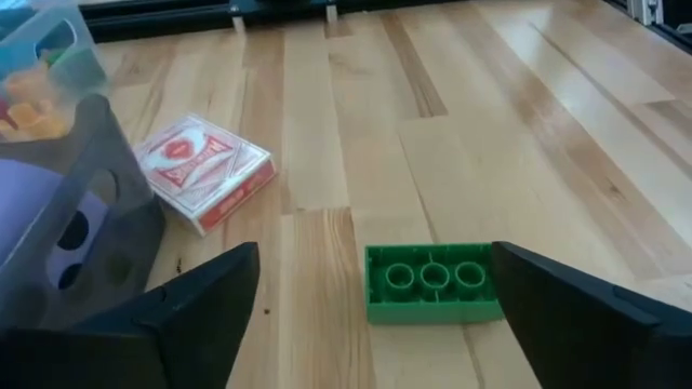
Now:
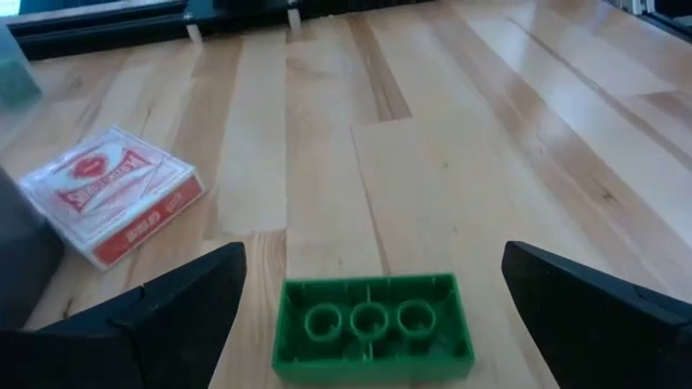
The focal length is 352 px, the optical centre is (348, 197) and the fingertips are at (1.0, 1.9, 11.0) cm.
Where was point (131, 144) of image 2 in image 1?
[210, 130]
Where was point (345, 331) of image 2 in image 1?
[417, 282]
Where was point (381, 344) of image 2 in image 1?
[443, 292]
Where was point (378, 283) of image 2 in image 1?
[439, 249]
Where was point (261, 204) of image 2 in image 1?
[325, 186]
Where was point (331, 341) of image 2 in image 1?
[407, 289]
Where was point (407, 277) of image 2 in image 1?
[461, 244]
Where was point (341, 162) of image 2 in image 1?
[390, 153]
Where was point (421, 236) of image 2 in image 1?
[461, 215]
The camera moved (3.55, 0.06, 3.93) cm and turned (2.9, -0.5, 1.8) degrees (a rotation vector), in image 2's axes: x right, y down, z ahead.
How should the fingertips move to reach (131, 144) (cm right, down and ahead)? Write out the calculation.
Same point in image 1: (210, 130)
Lens distortion: small
Corrected for the turn = (210, 130) rotated by (-2.9, 0.5, -1.8) degrees = (213, 153)
Shift in x = 213 − 131 = 82 px
Pixels from centre = 213 − 348 = -135 px
Depth = (focal length × move right − pixels from centre × move ahead) / shift = (352 × 3.55 − (-135) × 3.93) / 82 = (1249.6 − (-530.55)) / 82 = 1780.15 / 82 = 21.7 cm
Right of the camera ≈ -13.6 cm
Down from the camera ≈ -3.4 cm
Offset = (right, down, depth) − fingertips = (-13.6, -3.4, 21.7) − (1.0, 1.9, 11.0) = (-14.6, -5.3, 10.7) cm
Between the fingers? no
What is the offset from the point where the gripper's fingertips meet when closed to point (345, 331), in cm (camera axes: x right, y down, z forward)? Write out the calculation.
Same point in image 1: (417, 282)
Lens distortion: small
Corrected for the turn = (417, 282) rotated by (-2.9, 0.5, -1.8) degrees = (424, 299)
Shift in x = 424 − 345 = 79 px
Pixels from centre = 424 − 348 = 76 px
Depth = (focal length × move right − pixels from centre × move ahead) / shift = (352 × 3.55 − 76 × 3.93) / 79 = (1249.6 − 298.68) / 79 = 950.92 / 79 = 12.0 cm
Right of the camera = (x − centre x) × depth / focal length = (345 − 348) × 12.0 / 352 = -0.1 cm
Down from the camera = (y − centre y) × depth / focal length = (331 − 197) × 12.0 / 352 = 4.6 cm
Offset = (right, down, depth) − fingertips = (-0.1, 4.6, 12.0) − (1.0, 1.9, 11.0) = (-1.1, 2.7, 1.0) cm
Between the fingers? no
